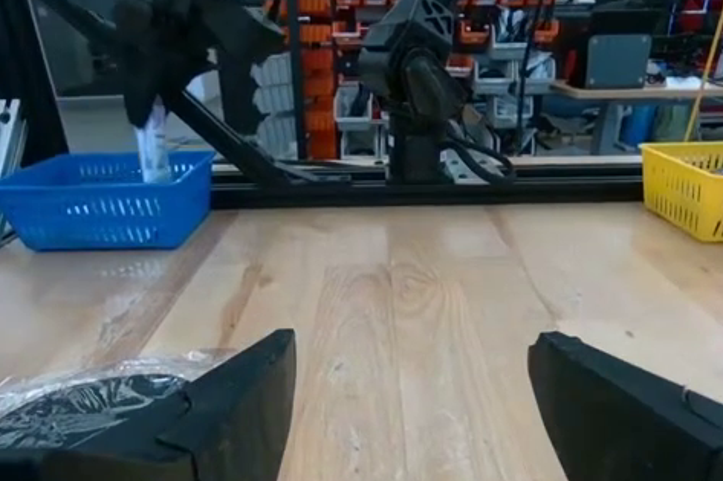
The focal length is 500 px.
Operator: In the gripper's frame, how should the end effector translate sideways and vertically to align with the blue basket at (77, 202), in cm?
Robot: The in-plane displacement from the gripper axis to the blue basket at (77, 202) amounts to 23 centimetres to the left and 3 centimetres down.
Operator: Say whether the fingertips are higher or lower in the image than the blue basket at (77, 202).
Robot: The fingertips are lower in the image.
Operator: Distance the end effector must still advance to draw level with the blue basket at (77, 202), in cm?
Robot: The remaining forward travel before the fingers are even with the blue basket is 27 centimetres.
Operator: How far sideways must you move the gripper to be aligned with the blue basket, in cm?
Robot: The left/right gap between the gripper fingers and the blue basket measures 23 centimetres to the left.
